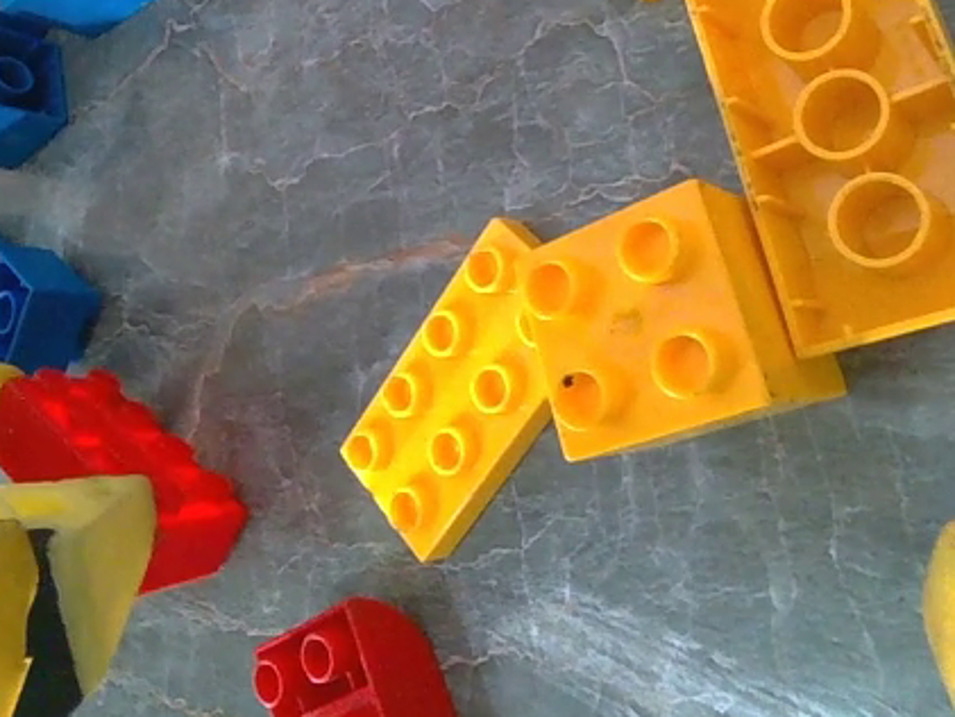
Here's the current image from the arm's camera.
Looking from the bottom of the picture upward, is the square yellow brick at (658, 330) seen earlier than the red lego at (350, 690)?
(A) no
(B) yes
A
Which of the square yellow brick at (658, 330) or the red lego at (350, 690) would a ball rolled straight from the camera at constant speed hit first, if aimed at each in turn?
(A) the red lego
(B) the square yellow brick
B
If this image had been mistakenly mirrored left-to-right, on which side of the red lego at (350, 690) would the square yellow brick at (658, 330) appear, left or right?
(A) right
(B) left
B
Rebuilding this photo as paper cutout layers, should the square yellow brick at (658, 330) be placed behind the red lego at (350, 690)?
(A) no
(B) yes
A
With y measured downward from the top of the image, whose center has the lower y number, the square yellow brick at (658, 330) or the red lego at (350, 690)?
(A) the square yellow brick
(B) the red lego
A
If the image were rotated 180 degrees in its own plane, which side of the red lego at (350, 690) would the square yellow brick at (658, 330) be on, right or left?
(A) right
(B) left
B
